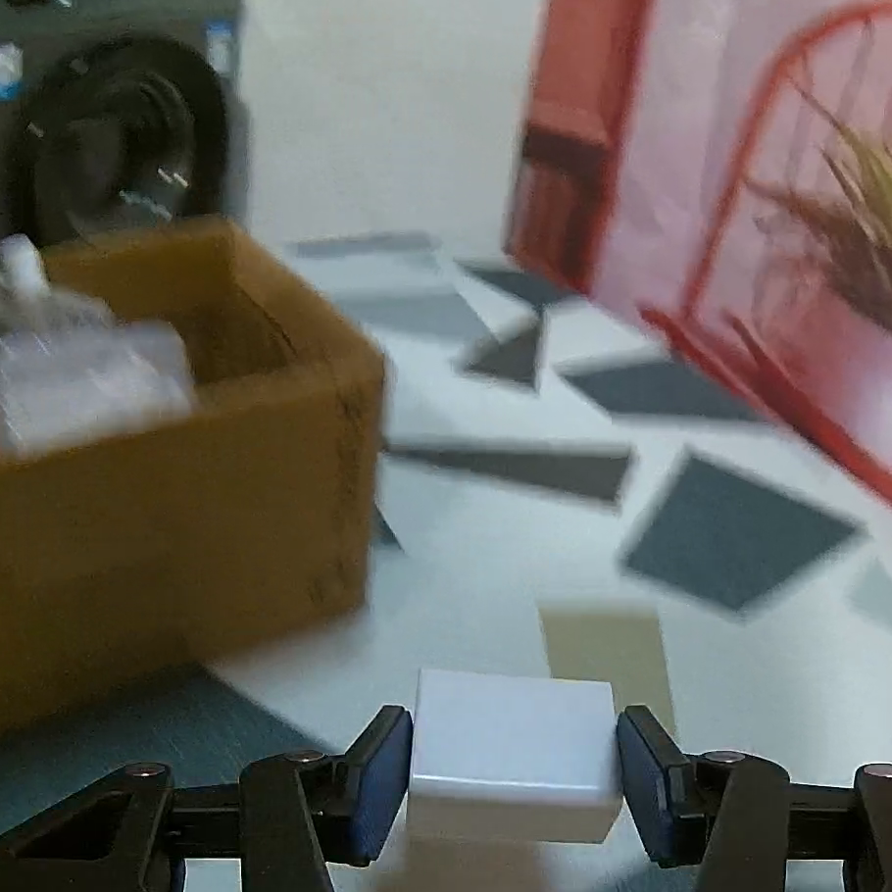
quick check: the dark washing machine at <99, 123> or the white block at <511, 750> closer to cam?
the white block
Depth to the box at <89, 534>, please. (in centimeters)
17.7 cm
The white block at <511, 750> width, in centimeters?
3.6 cm
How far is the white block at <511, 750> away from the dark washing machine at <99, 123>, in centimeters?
138.5 cm
